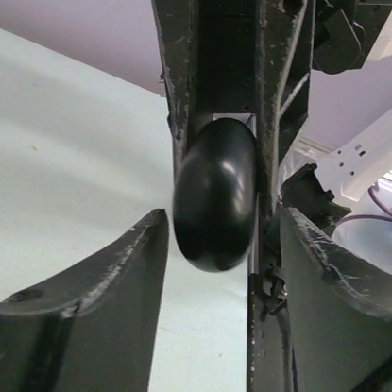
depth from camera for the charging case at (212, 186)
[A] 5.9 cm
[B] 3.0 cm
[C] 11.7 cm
[C]
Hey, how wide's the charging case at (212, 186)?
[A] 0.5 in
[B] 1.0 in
[B]
